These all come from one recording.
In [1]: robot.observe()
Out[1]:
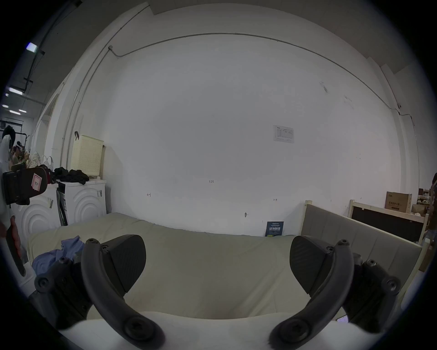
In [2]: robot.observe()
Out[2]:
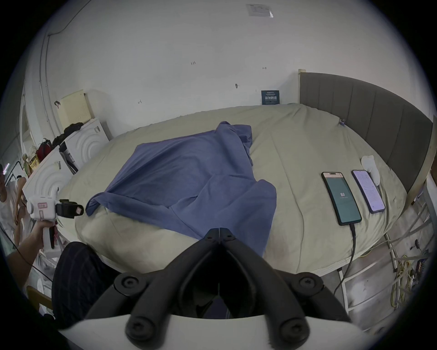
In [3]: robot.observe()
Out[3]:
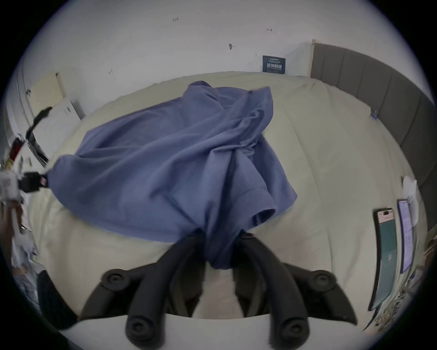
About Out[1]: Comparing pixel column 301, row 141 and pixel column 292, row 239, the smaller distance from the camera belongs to pixel column 292, row 239.
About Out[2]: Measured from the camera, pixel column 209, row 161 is 16.3 inches away.
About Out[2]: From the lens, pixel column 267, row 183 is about 11.4 inches away.
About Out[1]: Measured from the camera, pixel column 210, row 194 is 46.3 inches away.
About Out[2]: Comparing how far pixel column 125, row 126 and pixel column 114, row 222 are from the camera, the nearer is pixel column 114, row 222.
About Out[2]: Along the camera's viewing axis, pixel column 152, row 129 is 36.0 inches out.
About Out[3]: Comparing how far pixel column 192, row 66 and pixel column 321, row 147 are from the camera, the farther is pixel column 192, row 66.
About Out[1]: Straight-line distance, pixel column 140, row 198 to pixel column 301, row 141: 71.1 inches.
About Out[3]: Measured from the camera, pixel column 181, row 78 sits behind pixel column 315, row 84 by 9.0 inches.
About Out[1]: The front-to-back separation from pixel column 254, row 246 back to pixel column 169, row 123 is 13.4 inches.
